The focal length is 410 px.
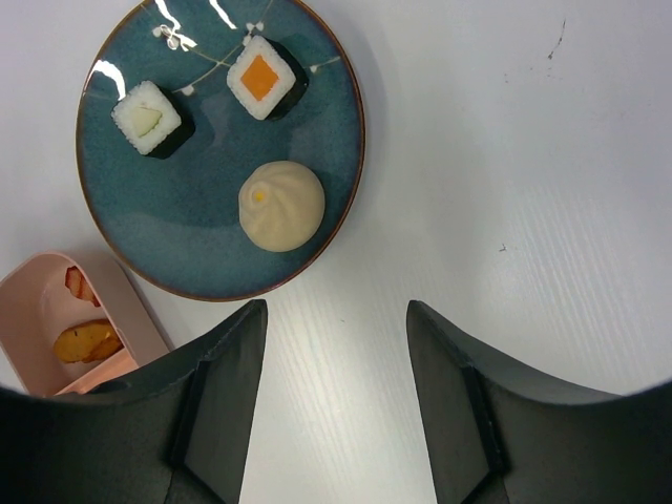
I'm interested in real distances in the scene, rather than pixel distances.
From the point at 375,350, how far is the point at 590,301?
0.467 ft

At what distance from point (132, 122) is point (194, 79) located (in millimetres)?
54

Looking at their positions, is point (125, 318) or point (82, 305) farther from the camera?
point (82, 305)

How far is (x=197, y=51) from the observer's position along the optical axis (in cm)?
28.8

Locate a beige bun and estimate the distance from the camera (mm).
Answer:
[279,204], 247 mm

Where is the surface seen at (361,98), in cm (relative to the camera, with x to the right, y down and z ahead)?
(1.5, -10.8, 27.9)

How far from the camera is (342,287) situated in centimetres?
29.3

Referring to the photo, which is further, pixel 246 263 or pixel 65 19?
pixel 65 19

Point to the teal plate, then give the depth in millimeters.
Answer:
(189, 243), 302 millimeters

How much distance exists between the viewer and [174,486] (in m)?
0.07

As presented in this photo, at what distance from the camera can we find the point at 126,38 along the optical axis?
286 millimetres

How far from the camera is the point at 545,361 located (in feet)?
0.87

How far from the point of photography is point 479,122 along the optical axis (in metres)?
0.26

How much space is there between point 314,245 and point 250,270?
0.172 ft

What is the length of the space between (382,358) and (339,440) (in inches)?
2.84

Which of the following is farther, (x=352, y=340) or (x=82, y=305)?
(x=82, y=305)

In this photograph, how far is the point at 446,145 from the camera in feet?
0.88

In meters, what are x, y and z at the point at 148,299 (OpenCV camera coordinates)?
(-0.155, 0.035, 0.330)

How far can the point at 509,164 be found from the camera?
261 millimetres
